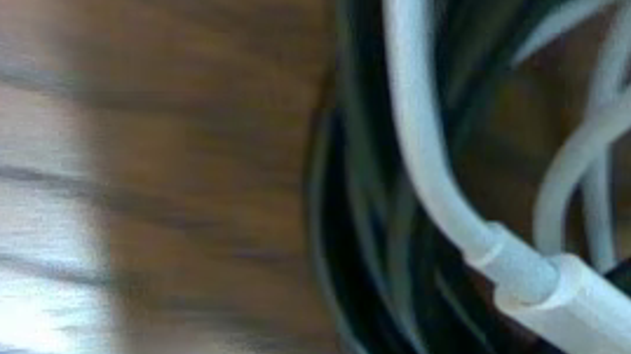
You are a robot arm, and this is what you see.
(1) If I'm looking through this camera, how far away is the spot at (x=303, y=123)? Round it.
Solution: I'd say 0.09 metres.
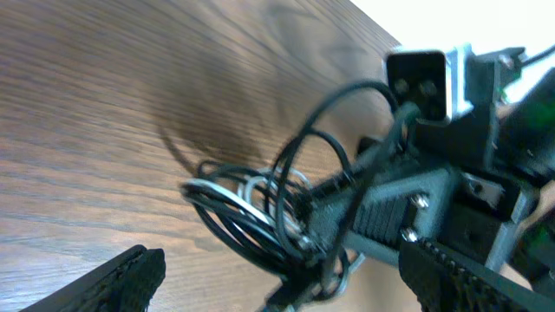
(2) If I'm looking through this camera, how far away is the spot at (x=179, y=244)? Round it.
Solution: I'd say 0.24 metres.
